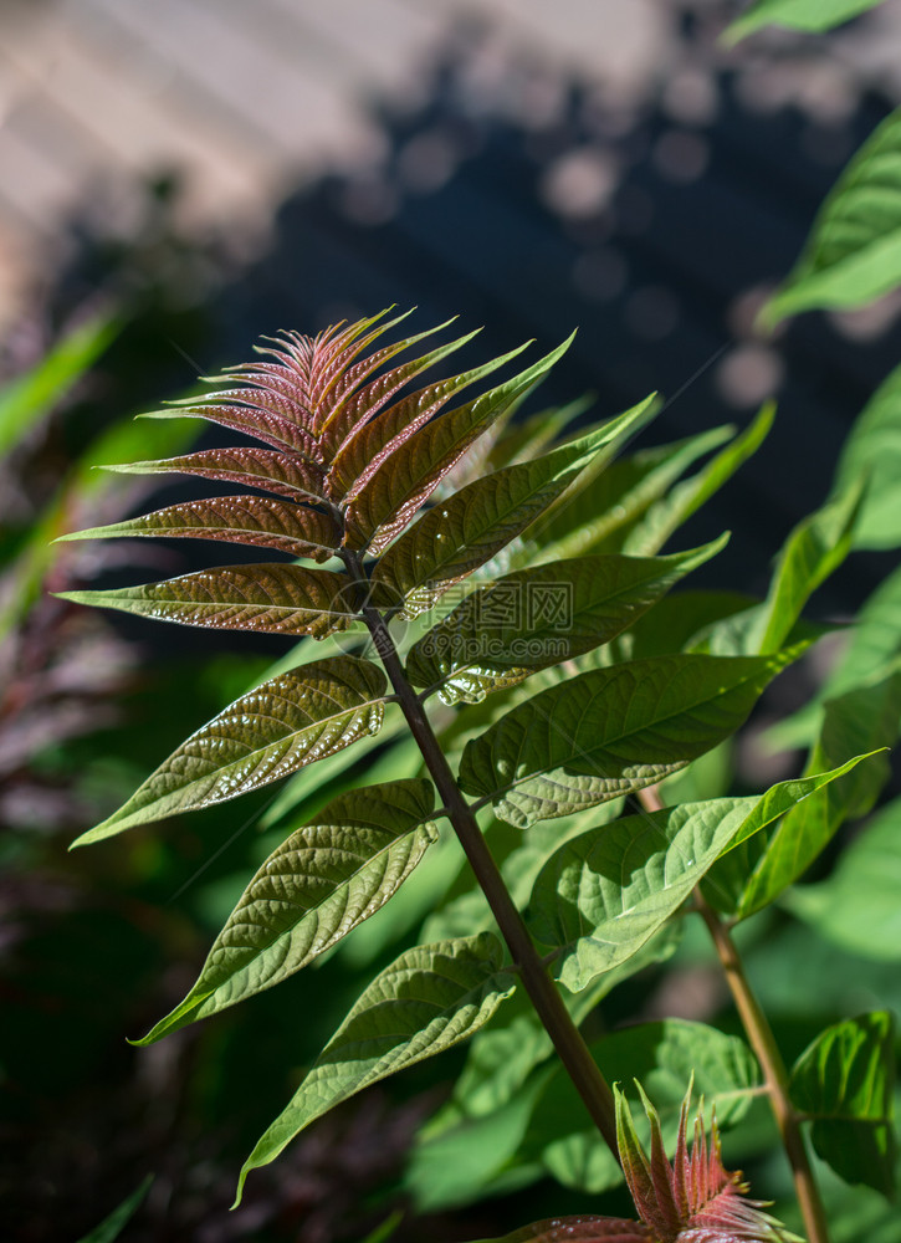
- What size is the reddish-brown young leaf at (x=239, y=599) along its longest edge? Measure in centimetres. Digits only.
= 8.5
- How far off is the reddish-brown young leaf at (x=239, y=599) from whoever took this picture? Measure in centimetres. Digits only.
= 46.5
